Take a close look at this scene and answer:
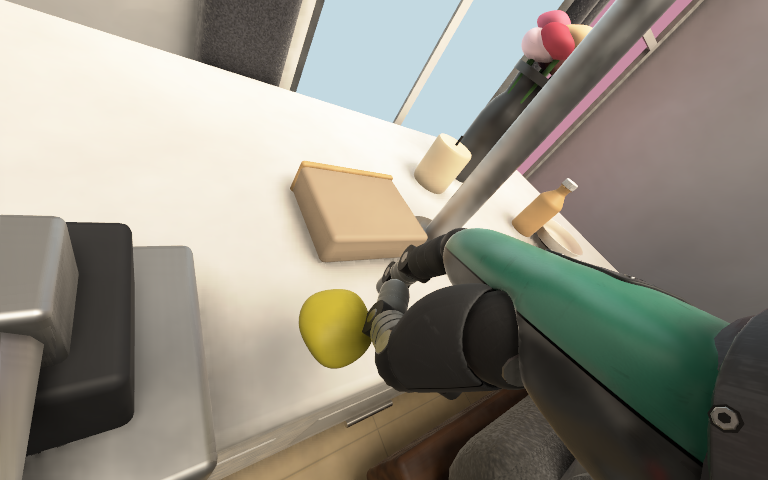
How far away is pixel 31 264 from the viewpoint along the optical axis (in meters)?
0.108

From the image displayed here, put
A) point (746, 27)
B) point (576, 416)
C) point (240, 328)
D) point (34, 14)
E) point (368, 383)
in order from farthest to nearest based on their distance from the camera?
point (746, 27)
point (34, 14)
point (368, 383)
point (240, 328)
point (576, 416)

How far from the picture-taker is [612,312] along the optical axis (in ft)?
0.220

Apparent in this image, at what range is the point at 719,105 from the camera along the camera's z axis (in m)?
1.171

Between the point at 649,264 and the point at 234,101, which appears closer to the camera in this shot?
the point at 234,101

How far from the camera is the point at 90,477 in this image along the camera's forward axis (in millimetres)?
152

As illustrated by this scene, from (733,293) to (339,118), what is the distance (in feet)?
5.320

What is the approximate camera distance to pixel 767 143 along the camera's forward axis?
108.2cm

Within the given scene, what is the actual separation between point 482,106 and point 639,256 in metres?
1.027

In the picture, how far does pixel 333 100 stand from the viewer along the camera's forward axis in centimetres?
86.5

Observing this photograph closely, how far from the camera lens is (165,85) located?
0.496 m

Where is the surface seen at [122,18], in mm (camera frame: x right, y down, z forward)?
(-533, -452, 598)

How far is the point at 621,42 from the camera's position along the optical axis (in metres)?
0.332

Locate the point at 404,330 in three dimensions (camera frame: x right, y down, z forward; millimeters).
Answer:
(8, 36, 116)

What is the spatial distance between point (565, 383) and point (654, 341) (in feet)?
0.064

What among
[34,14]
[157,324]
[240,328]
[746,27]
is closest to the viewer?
[157,324]

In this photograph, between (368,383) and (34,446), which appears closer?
(34,446)

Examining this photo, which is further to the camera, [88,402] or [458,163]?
[458,163]

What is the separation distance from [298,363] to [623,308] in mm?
294

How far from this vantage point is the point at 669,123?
1.282 m

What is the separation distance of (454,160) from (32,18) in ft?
2.448

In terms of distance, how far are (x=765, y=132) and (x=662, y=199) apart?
354 mm

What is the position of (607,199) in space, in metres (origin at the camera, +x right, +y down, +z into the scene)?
(1.110, -0.201, 1.457)
